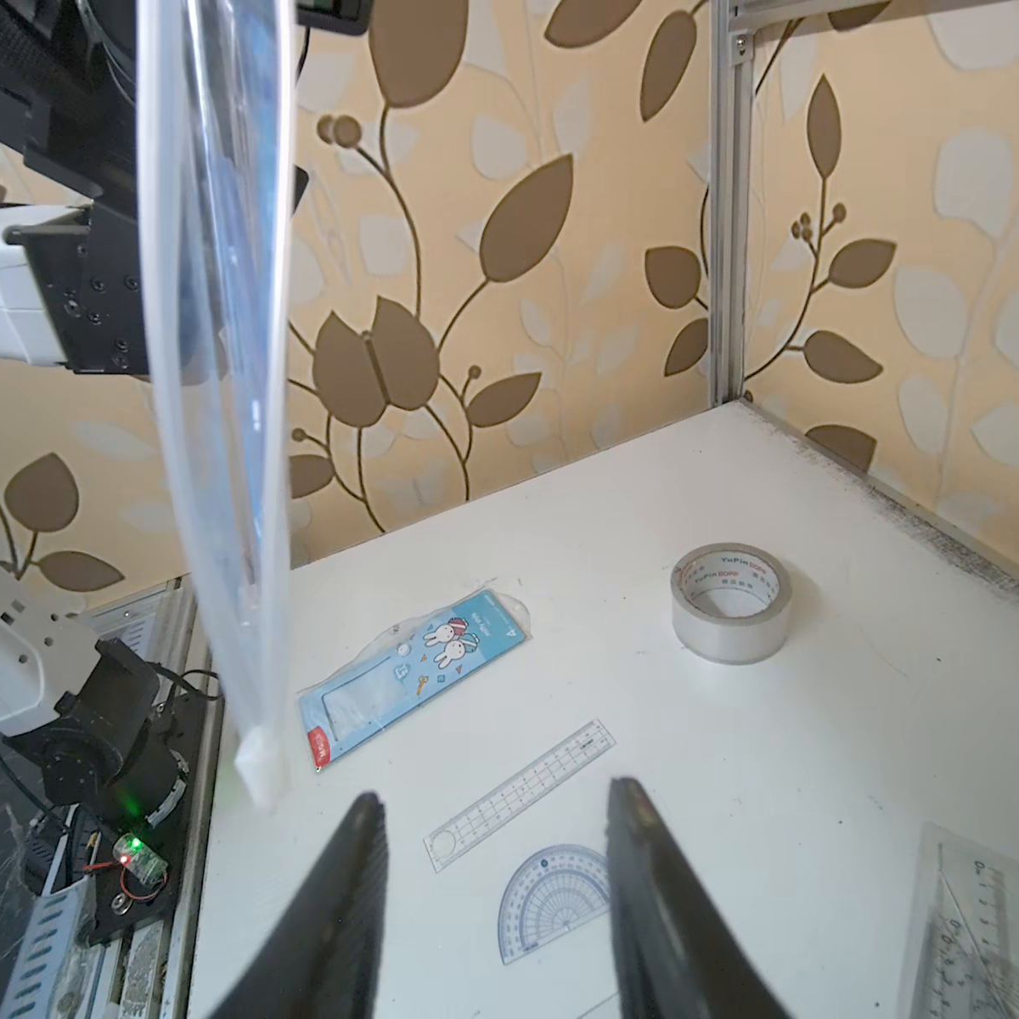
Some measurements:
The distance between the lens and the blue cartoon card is 57.4 centimetres.
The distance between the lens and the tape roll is 52.1 centimetres.
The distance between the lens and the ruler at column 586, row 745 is 45.3 centimetres.
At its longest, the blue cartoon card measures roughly 21.7 centimetres.
